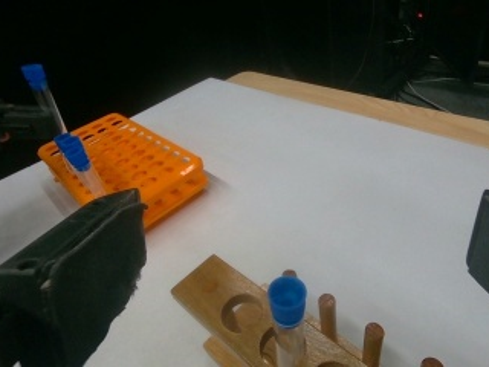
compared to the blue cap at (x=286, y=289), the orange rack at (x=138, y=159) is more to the left in this shot.
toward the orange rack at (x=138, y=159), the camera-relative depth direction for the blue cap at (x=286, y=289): farther
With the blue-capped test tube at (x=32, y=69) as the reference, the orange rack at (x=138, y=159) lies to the right in the picture.
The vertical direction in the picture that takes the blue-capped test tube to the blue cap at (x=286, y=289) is down.
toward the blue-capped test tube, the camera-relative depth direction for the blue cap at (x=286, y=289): farther
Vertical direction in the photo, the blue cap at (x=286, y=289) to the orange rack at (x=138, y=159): up.
